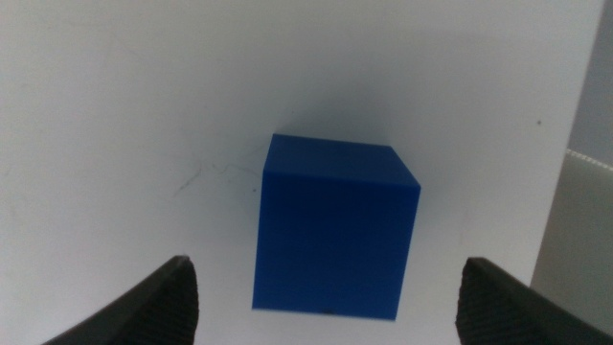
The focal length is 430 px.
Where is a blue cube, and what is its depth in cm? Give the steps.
Pixel: (334, 225)
Edge pixels: (259, 221), (411, 234)
Size in pixels = sqrt((411 - 259)^2 + (234 - 221)^2) = 153 px
Real size: about 4.9 cm
Depth = focal length * real size / size in pixels = 430 * 4.9 / 153 = 13.8 cm
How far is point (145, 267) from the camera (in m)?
0.198
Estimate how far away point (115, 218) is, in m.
0.191
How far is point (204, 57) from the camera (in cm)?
17.1
